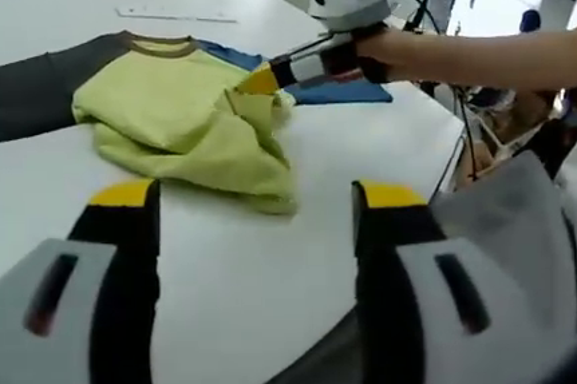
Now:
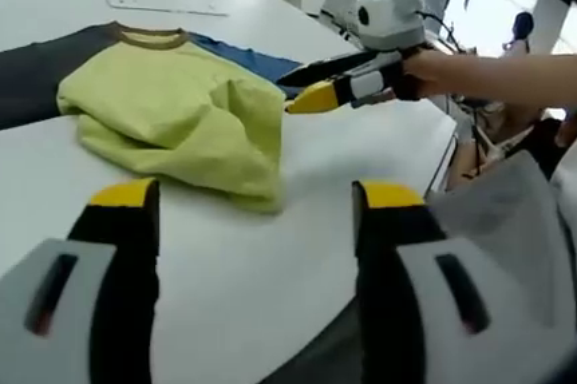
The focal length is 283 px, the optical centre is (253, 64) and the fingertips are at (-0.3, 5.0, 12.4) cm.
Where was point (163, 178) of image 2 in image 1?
[177, 182]
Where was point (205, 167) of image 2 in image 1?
[218, 171]
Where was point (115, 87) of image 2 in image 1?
[129, 96]
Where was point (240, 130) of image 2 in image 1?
[250, 134]
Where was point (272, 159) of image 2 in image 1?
[283, 162]
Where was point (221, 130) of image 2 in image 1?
[232, 135]
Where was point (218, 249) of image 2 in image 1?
[229, 250]
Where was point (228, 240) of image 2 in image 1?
[239, 241]
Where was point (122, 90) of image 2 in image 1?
[135, 98]
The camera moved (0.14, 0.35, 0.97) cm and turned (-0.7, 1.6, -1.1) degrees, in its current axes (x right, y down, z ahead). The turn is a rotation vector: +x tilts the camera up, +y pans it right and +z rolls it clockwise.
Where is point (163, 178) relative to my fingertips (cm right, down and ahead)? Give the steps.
Match in image 1: (177, 182)
Lens distortion: too large to triangulate
Depth by eye: about 22.7 cm
Right of the camera: about -7.9 cm
Down from the camera: about 10.1 cm
From the fingertips = (right, down, depth) - fingertips = (-7.9, 10.1, 22.7) - (-0.3, 5.0, 12.4) = (-7.6, 5.1, 10.3) cm
Between the fingers? no
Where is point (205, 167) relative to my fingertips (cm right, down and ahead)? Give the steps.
Match in image 1: (218, 171)
Lens distortion: small
Without the rotation = (218, 171) rotated by (0.7, -1.6, 1.1) degrees = (208, 167)
Parallax in x = 208 - 205 = 3 px, too small to triangulate
Depth by eye: about 21.1 cm
Right of the camera: about -3.8 cm
Down from the camera: about 8.2 cm
From the fingertips = (right, down, depth) - fingertips = (-3.8, 8.2, 21.1) - (-0.3, 5.0, 12.4) = (-3.5, 3.2, 8.7) cm
Between the fingers? no
